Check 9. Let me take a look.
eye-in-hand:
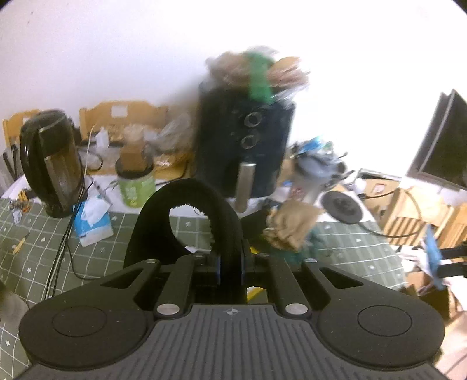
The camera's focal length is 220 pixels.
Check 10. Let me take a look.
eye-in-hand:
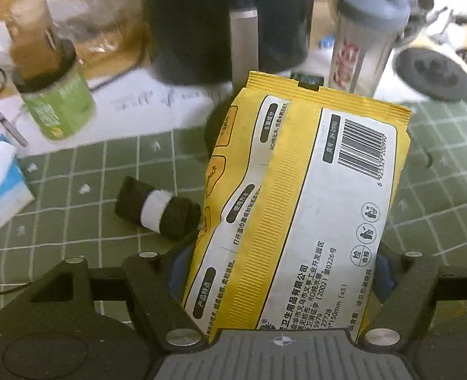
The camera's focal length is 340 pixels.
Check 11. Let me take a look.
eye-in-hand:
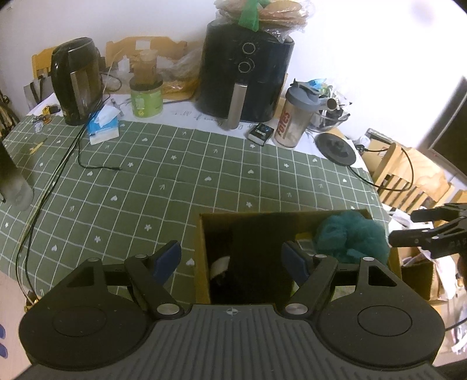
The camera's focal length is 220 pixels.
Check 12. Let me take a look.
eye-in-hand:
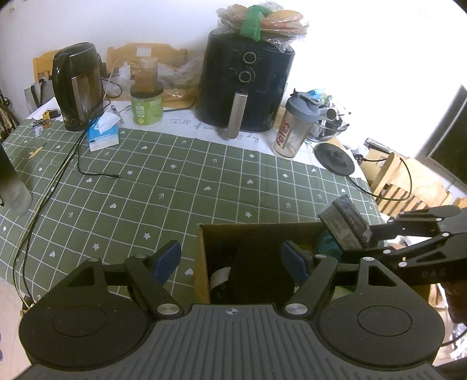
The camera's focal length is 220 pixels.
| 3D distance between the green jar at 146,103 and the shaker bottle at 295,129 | 39.1cm. |
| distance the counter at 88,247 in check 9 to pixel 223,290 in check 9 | 43.3cm. |
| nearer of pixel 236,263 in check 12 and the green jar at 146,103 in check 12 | Pixel 236,263 in check 12. |
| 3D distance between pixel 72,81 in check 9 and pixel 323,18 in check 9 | 102.1cm. |
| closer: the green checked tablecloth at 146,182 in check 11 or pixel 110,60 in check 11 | The green checked tablecloth at 146,182 in check 11. |
